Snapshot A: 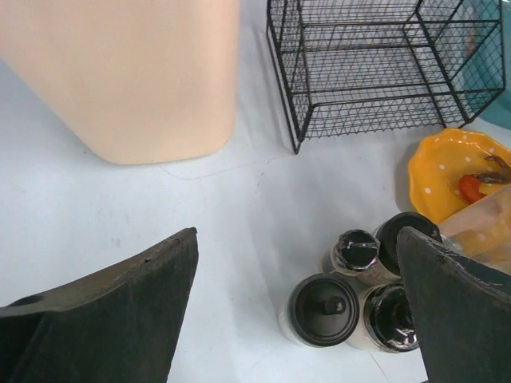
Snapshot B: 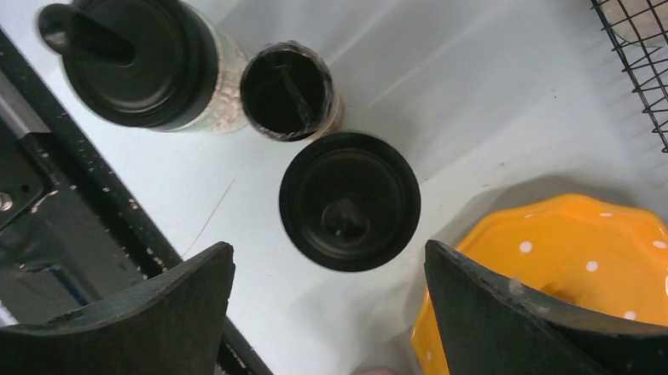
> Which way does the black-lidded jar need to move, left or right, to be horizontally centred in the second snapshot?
right
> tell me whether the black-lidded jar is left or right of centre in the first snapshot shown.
right
